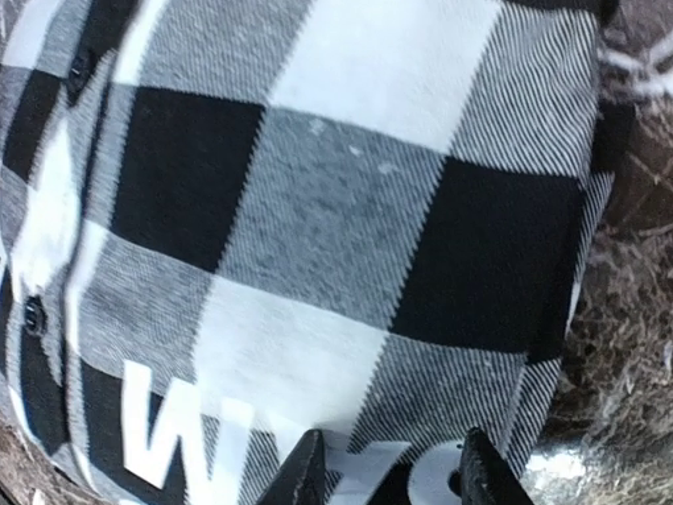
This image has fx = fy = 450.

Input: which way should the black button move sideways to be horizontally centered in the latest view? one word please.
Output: Right.
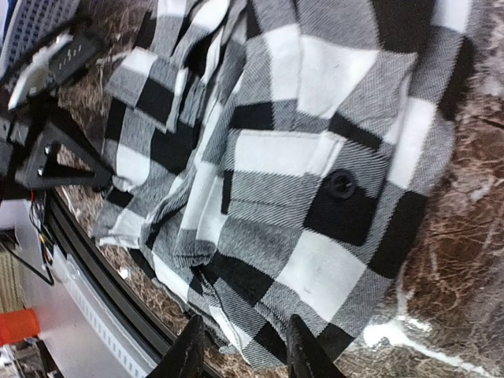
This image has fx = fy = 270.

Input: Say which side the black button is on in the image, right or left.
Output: Right.
